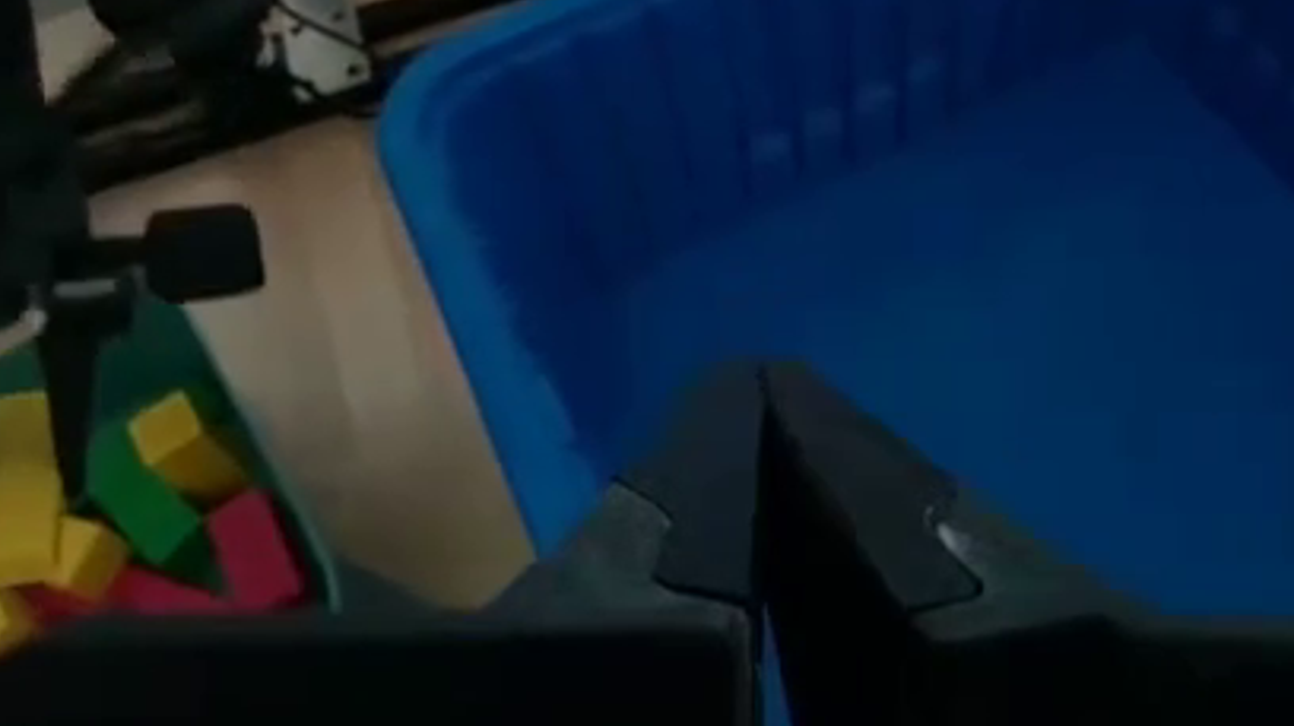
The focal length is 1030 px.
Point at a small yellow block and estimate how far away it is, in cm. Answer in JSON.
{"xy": [179, 445], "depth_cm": 48.2}
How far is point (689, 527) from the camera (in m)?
0.069
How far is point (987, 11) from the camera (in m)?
0.536
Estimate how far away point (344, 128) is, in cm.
70.1
